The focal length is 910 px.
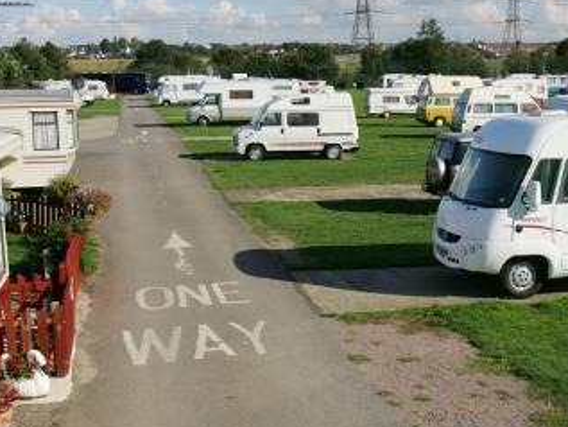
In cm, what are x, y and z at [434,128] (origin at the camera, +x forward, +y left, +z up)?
(4984, -826, 467)

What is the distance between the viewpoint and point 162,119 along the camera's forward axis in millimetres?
57629

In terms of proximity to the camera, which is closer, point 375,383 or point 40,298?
point 375,383

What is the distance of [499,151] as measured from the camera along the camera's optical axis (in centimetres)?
1462

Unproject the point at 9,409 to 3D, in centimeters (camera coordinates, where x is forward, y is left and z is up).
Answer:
(904, 268, -192)

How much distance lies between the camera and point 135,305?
14.5 metres

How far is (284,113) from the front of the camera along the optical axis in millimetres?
34895

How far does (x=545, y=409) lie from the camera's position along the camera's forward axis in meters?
9.57

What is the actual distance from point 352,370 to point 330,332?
1.65m

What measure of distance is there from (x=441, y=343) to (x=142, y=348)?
13.2ft

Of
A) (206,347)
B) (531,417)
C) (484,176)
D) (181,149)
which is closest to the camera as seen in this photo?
(531,417)

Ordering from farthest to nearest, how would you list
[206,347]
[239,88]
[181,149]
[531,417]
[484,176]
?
[239,88] → [181,149] → [484,176] → [206,347] → [531,417]

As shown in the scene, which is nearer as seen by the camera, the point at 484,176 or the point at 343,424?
the point at 343,424

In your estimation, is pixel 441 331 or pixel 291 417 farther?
pixel 441 331

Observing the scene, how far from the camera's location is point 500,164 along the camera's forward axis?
14.5 meters

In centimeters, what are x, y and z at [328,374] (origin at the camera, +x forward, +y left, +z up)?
(1108, -55, -196)

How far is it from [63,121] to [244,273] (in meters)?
11.4

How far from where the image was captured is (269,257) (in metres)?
17.8

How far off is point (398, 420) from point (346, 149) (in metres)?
26.3

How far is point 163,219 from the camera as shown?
22.3 metres

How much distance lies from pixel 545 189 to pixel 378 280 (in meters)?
3.33

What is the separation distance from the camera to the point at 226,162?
3393cm

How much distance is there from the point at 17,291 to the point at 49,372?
2.08 m
